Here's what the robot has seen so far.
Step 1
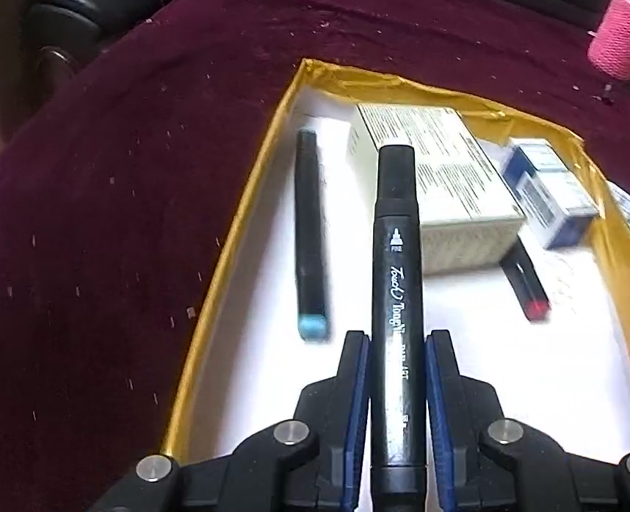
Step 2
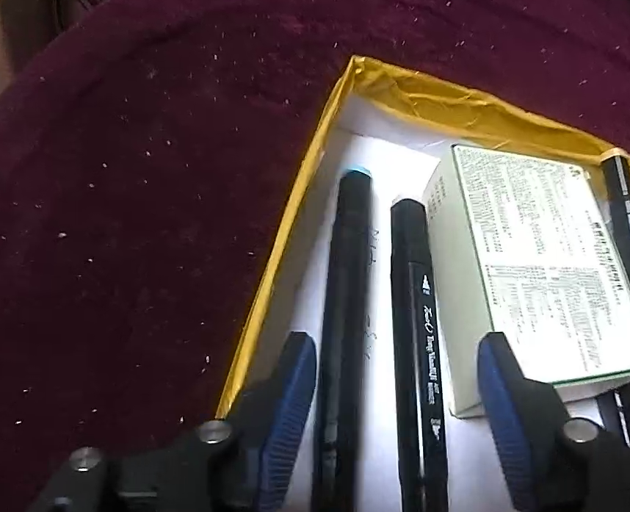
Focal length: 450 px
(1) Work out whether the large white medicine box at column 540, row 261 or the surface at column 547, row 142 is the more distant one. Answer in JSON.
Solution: {"answer": "surface at column 547, row 142"}
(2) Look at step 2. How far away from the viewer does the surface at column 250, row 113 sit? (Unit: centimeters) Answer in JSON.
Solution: {"answer_cm": 22.8}
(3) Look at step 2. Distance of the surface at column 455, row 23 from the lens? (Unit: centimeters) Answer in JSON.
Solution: {"answer_cm": 31.6}
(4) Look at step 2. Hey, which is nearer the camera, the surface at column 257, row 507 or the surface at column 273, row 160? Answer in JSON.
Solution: {"answer": "surface at column 257, row 507"}
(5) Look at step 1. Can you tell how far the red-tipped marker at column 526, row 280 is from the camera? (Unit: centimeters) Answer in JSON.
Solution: {"answer_cm": 23.7}
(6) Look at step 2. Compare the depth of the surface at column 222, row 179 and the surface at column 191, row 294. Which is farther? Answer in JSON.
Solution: {"answer": "surface at column 222, row 179"}
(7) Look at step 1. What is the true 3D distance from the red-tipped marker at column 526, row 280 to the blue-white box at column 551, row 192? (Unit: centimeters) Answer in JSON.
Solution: {"answer_cm": 6.8}
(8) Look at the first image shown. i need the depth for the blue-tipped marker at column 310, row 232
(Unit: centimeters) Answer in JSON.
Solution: {"answer_cm": 23.9}
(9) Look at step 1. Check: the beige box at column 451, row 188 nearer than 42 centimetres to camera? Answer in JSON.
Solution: {"answer": true}
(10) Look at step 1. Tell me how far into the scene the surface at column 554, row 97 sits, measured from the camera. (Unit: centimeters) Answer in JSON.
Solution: {"answer_cm": 43.0}
